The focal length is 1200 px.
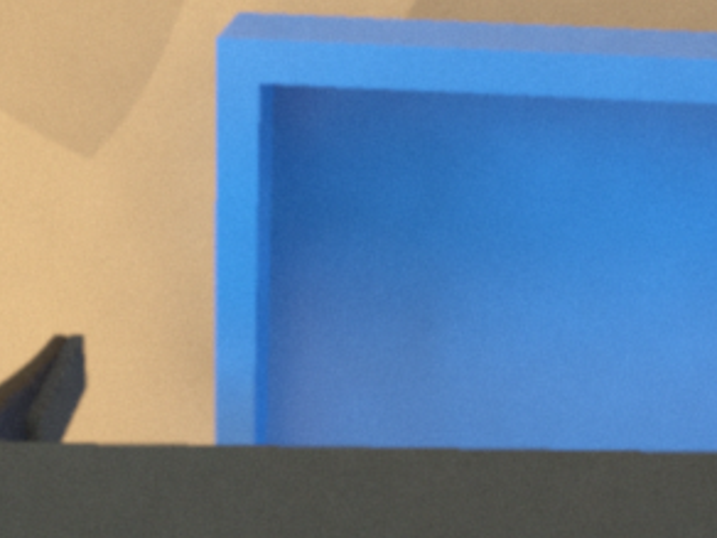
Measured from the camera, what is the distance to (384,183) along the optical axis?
17.0 centimetres

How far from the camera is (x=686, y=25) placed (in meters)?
0.164

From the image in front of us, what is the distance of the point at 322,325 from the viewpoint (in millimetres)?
178

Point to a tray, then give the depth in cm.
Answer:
[622, 229], 17.1 cm

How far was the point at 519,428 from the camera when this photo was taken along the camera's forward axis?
7.19 inches

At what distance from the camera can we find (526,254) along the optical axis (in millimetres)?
173

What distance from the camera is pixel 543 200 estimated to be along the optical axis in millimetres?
170

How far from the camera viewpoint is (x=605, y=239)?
0.172m

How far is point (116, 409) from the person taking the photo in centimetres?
18.7
